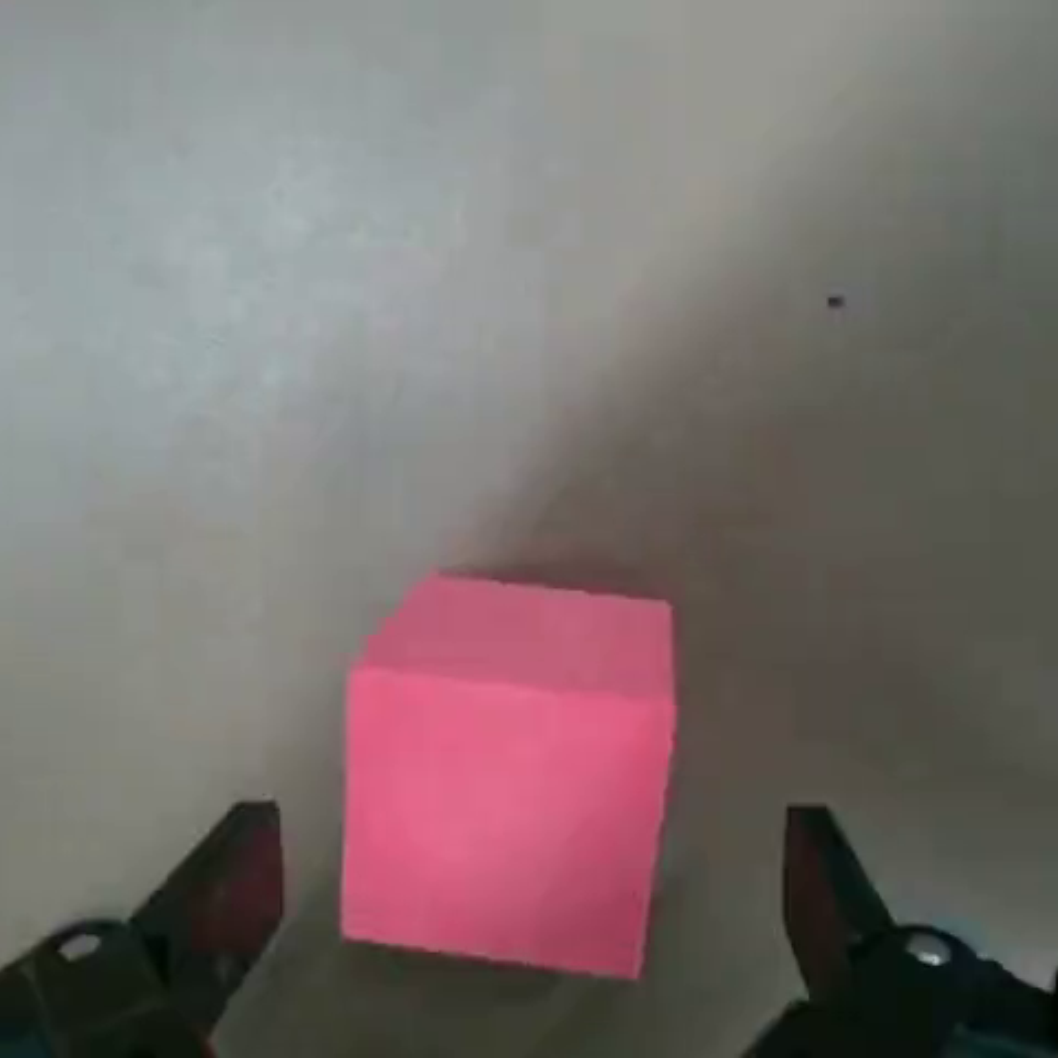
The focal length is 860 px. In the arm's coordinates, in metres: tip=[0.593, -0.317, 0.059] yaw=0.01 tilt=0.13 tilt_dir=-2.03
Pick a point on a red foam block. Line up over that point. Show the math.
Red foam block: at (501, 783)
Going straight down, the gripper lands at: (538, 818)
Gap right in the picture ~ -0.005 m
Gap up in the picture ~ 0.012 m
Picture right, in the arm's axes = (cos(yaw), sin(yaw)) = (cos(0.01), sin(0.01)) = (1.000, 0.010)
Picture up, in the arm's axes = (-sin(yaw), cos(yaw)) = (-0.010, 1.000)
Move = gap right * picture right + gap up * picture up = -0.005 * (1.000, 0.010) + 0.012 * (-0.010, 1.000) = (-0.005, 0.012) m
New position = tip + move = (0.593, -0.317) + (-0.005, 0.012) = (0.588, -0.305) m
Length of the move = sqrt((-0.005)**2 + 0.012**2) = 0.013 m
Lined up already (within 0.02 m)? 0.013 < 0.02, so yes
